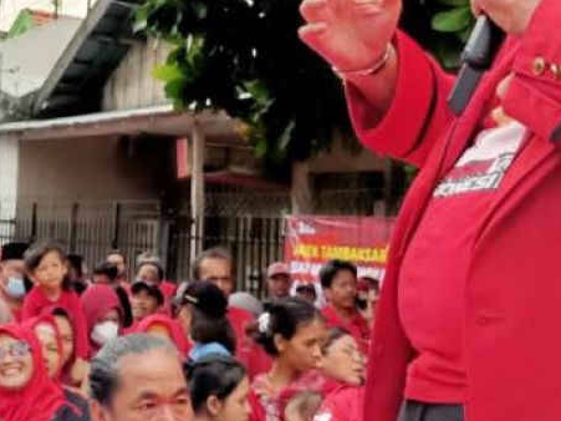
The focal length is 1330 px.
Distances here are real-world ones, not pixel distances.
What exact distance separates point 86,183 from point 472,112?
16814 millimetres

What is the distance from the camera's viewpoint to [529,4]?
180 centimetres

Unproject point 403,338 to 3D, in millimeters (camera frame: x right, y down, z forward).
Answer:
(189, 196, 2128)

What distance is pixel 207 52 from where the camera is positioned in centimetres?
672

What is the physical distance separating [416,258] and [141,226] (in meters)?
14.5

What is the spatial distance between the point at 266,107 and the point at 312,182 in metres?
7.69

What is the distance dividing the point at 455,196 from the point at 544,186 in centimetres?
26

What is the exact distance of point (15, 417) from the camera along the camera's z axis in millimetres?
5693

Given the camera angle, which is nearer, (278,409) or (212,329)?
(278,409)

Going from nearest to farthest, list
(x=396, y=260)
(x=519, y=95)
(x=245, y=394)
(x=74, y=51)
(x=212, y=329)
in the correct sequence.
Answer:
(x=519, y=95), (x=396, y=260), (x=245, y=394), (x=212, y=329), (x=74, y=51)

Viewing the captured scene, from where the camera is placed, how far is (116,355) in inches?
145

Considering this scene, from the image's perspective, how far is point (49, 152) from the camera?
18455mm

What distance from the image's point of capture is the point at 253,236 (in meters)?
14.5

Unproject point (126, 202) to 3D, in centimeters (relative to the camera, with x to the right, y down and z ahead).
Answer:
(-195, -10, 1683)

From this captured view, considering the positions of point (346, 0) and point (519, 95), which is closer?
point (519, 95)

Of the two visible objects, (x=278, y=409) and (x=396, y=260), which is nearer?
(x=396, y=260)

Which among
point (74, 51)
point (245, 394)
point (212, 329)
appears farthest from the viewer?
point (74, 51)

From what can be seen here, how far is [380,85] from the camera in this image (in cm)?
234

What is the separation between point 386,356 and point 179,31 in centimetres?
456

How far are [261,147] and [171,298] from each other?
3102 mm

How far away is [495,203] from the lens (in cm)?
186

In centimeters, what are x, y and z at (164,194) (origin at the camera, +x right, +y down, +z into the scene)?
(-163, -22, 1876)

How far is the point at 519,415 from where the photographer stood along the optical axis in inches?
70.4
